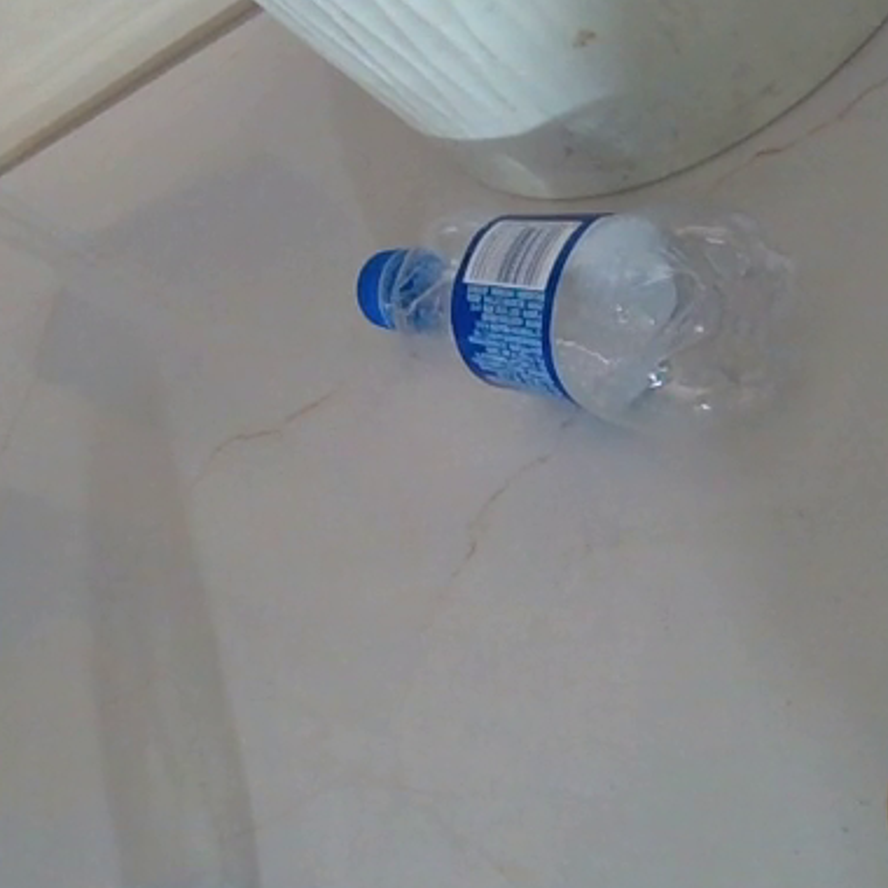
The gripper tips — how far from the blue-capped bottle (inches)?
=> About 6.4 inches
Before grasping the blue label at (508, 279), should you move the gripper right? Reply YES or NO.
=> YES
What's the camera's distance to the blue label at (508, 279) (inches)?
=> About 10.3 inches
